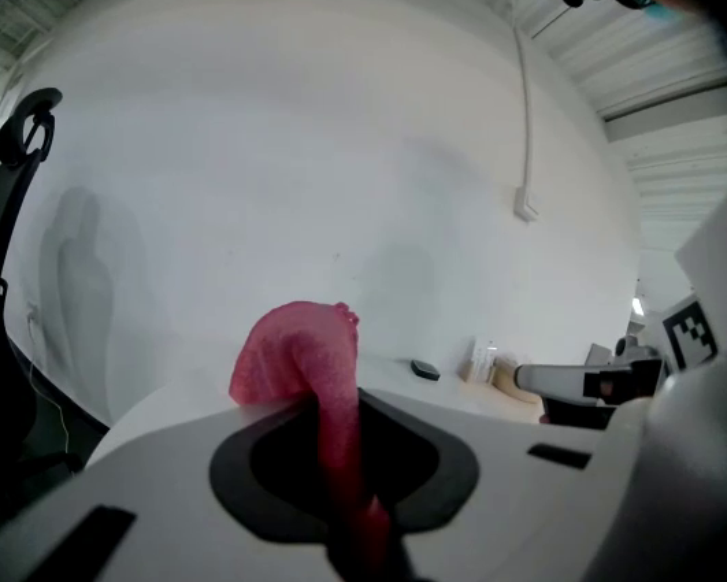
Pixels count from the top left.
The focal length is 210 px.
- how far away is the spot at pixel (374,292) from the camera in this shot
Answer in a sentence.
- The z-distance from the camera to the spot at pixel (374,292) is 498 millimetres.
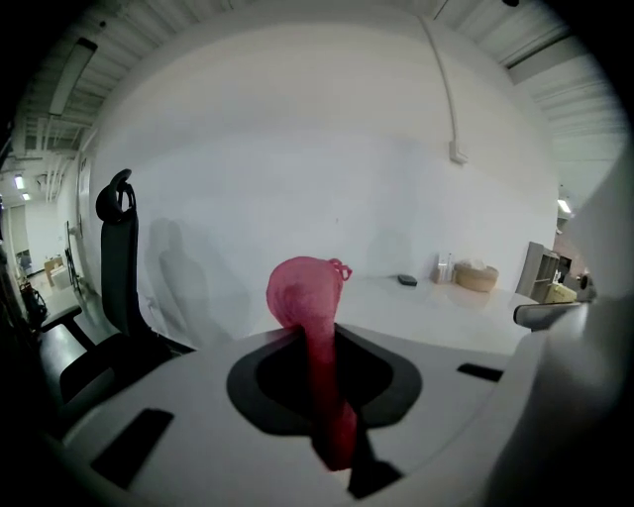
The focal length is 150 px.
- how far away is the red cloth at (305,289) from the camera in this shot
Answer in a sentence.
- The z-distance from the camera to the red cloth at (305,289) is 108 millimetres.
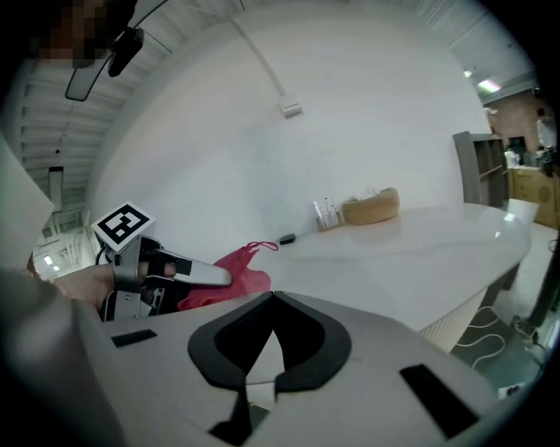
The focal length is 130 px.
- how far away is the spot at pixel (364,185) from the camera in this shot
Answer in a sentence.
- The z-distance from the camera to the spot at pixel (364,185) is 533 millimetres.
